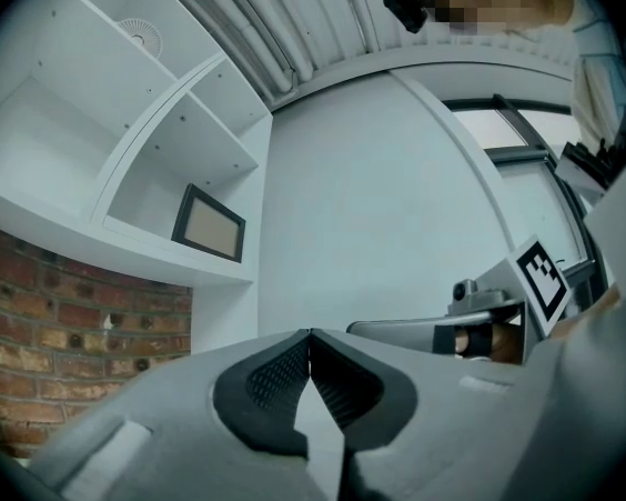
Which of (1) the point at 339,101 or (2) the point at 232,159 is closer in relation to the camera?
(2) the point at 232,159

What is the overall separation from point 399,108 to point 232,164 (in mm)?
935

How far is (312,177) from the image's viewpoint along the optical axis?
30.70 inches

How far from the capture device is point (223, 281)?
1.065 feet

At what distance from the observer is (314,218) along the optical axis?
0.706 m

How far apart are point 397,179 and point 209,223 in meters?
0.668

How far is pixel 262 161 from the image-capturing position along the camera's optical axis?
1.477 feet

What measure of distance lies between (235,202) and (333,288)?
42.3 centimetres

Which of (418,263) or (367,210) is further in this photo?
(367,210)

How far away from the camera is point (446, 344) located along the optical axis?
0.247 ft

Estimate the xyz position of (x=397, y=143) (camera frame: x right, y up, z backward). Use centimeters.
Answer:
(39.0, 49.0, -64.2)

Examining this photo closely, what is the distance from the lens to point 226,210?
0.322 metres

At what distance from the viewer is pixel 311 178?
779 mm

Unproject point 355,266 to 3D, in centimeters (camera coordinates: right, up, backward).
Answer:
(15.1, -5.5, -58.1)

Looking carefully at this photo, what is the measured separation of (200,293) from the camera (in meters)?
0.405

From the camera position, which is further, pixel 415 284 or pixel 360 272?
pixel 360 272

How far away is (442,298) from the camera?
436mm

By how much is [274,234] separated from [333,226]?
286mm

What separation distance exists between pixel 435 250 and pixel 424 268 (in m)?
0.073

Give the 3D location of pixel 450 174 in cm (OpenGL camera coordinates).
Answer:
(54.0, 29.6, -51.6)

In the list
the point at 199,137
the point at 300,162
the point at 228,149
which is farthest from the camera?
the point at 300,162

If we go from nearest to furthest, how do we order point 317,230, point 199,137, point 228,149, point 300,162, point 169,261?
1. point 169,261
2. point 199,137
3. point 228,149
4. point 317,230
5. point 300,162

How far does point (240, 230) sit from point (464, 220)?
2.295 ft
